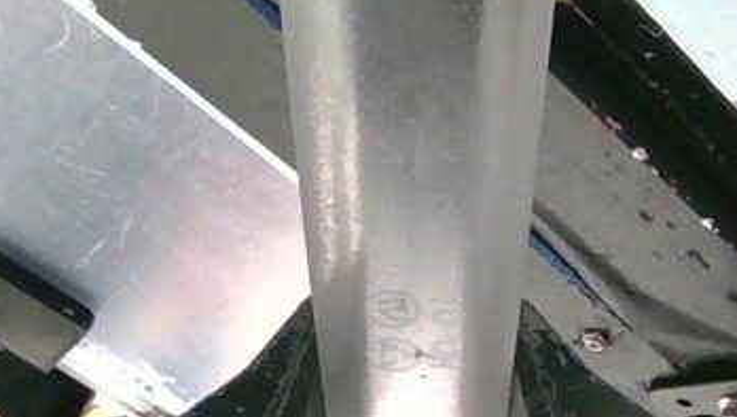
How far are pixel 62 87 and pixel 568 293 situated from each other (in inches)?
8.09

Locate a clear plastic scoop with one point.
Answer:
(418,111)

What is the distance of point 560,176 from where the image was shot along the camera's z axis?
27.4cm

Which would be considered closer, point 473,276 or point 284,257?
point 473,276

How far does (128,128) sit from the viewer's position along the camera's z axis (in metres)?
0.359

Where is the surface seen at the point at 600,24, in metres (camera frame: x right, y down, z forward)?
(0.062, -0.049, 0.241)

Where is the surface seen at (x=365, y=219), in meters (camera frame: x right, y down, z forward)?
(0.000, 0.001, 0.095)

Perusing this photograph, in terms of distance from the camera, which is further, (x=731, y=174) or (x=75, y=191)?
(x=75, y=191)

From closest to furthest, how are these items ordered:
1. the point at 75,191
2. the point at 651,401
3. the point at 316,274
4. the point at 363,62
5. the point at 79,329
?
the point at 363,62 < the point at 316,274 < the point at 651,401 < the point at 75,191 < the point at 79,329

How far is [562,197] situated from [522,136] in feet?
0.646

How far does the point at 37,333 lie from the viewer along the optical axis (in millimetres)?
599

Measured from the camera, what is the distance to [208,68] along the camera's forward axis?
0.301m

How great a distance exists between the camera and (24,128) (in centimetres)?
39.9

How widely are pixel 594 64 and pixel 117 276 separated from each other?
12.84 inches

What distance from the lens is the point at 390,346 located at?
10.7cm

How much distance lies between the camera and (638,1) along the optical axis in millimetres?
213

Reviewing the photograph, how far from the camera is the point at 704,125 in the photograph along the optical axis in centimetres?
25.5

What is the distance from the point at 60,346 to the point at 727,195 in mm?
464
